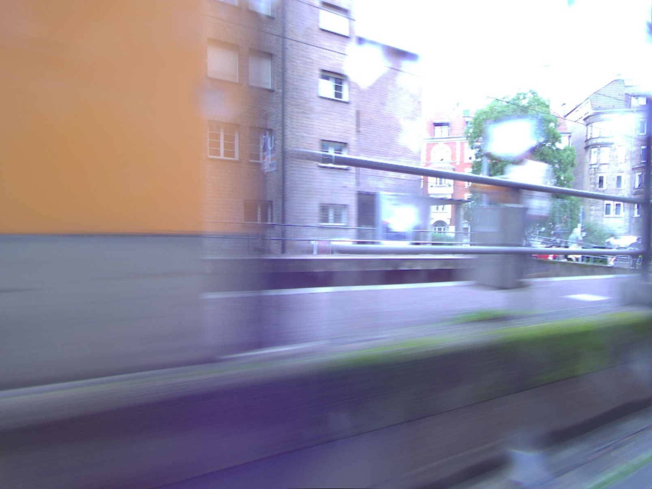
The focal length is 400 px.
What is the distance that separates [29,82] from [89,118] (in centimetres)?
25

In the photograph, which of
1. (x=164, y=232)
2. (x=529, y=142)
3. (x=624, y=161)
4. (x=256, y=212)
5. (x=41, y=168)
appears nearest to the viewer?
(x=41, y=168)

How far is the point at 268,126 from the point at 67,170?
0.76 meters

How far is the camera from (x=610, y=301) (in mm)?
3499

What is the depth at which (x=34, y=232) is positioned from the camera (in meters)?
1.17

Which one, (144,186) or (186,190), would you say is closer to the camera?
(186,190)

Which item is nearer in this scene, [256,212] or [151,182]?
[151,182]

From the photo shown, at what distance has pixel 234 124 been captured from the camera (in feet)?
5.43

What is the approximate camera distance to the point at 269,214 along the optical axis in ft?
5.73

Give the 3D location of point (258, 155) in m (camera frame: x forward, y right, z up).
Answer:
(1.67, -0.28, 0.35)

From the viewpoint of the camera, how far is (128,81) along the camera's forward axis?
147 centimetres

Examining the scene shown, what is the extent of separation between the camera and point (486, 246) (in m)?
2.65

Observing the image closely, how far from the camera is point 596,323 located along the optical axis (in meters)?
2.79

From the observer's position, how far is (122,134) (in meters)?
1.31

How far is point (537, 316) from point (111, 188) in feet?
9.18

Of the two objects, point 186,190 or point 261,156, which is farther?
point 261,156

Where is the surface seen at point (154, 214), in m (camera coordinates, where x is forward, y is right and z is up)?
(1.35, -0.57, 0.10)

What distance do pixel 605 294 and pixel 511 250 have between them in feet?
6.89

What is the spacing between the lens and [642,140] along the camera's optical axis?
3.47 meters

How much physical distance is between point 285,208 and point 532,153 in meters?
3.99

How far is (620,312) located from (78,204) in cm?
365

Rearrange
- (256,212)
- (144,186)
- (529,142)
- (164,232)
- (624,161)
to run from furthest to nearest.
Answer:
(624,161)
(529,142)
(256,212)
(144,186)
(164,232)

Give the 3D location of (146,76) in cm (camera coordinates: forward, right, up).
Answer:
(132, -59, 52)
